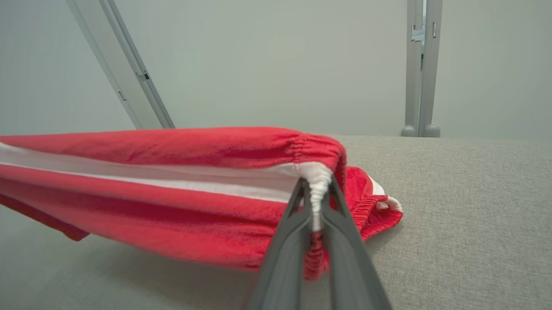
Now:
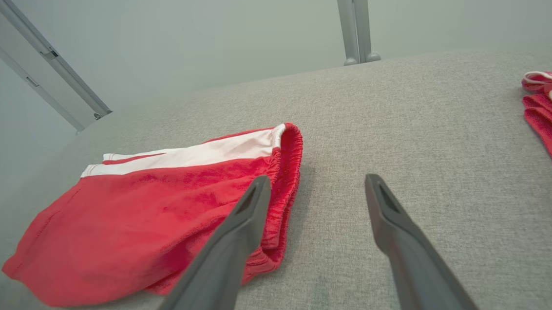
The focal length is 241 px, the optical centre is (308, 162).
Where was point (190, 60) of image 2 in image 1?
[257, 102]
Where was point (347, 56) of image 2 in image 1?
[406, 123]
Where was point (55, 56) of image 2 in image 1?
[146, 79]
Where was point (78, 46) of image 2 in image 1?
[166, 75]
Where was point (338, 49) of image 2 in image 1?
[398, 115]
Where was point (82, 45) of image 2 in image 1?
[170, 74]
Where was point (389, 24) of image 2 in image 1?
[454, 100]
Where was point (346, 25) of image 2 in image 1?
[410, 95]
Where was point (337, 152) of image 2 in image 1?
[411, 234]
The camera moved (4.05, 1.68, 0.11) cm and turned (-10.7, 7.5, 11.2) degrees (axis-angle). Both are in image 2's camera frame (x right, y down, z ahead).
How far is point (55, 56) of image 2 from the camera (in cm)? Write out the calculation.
Match in image 1: (146, 79)
Lens distortion: too large to triangulate
Depth: about 76.1 cm
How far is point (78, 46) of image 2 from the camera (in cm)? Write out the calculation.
Match in image 1: (166, 75)
Lens distortion: too large to triangulate
Depth: about 73.9 cm
